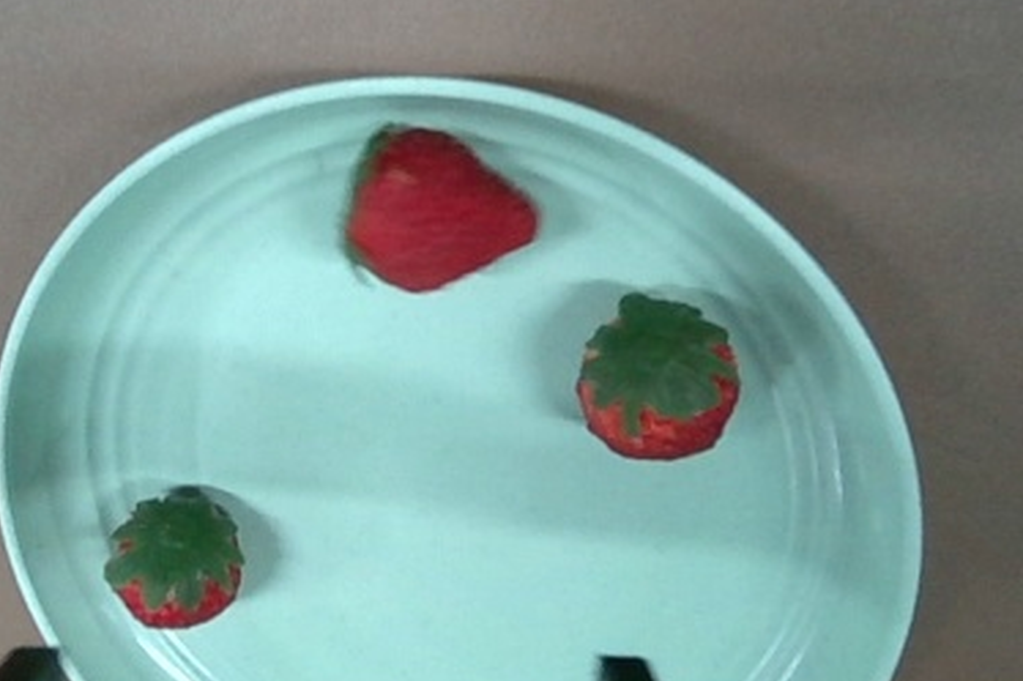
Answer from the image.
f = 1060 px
Confirm or deny: the bumpy red strawberry at (173, 570) is wider than 5.1 centimeters.
No
What's the range from the camera to the bumpy red strawberry at (173, 570)? Tell me briefly.
That's 24.4 centimeters.
So how far is the bumpy red strawberry at (173, 570) from the mint-green plate at (452, 548)? Tell me briefly.
Just about 6.5 centimeters.
Depth estimate for the mint-green plate at (452, 548), please. Tell me briefly.
Roughly 25.1 centimeters.
